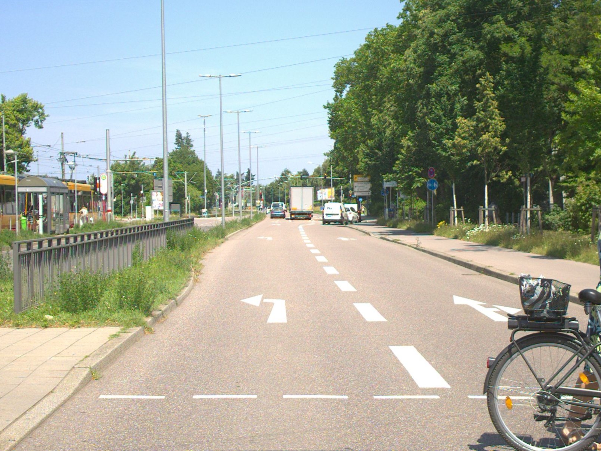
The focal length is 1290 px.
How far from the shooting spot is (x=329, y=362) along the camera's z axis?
12.3 m

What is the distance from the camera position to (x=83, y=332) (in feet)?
46.2

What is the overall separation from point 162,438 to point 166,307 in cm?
856

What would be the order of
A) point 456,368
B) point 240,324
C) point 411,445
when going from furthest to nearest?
1. point 240,324
2. point 456,368
3. point 411,445

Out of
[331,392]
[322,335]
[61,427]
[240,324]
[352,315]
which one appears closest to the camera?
[61,427]

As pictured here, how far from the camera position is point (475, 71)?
193 feet

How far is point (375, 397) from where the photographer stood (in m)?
10.1

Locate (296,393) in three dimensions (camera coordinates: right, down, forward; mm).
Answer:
(-31, 1327, 10267)

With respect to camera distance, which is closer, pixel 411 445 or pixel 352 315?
pixel 411 445

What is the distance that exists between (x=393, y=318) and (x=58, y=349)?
5.87m

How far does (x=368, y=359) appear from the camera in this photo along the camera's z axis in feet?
41.0

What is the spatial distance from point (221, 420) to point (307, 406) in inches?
34.5

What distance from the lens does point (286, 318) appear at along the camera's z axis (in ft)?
55.5

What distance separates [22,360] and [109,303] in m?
4.07

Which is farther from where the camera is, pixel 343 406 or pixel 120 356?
pixel 120 356

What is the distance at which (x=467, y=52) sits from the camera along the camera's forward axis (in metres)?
59.4

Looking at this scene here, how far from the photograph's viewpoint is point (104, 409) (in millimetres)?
9441

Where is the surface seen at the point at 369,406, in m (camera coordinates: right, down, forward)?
(0.51, 1.34, 9.64)

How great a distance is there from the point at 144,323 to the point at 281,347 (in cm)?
197

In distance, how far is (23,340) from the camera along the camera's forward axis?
13.2m

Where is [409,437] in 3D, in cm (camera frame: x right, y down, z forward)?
(72, 138, 842)

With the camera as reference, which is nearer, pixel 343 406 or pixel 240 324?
pixel 343 406

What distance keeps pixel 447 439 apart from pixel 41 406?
3.00 m
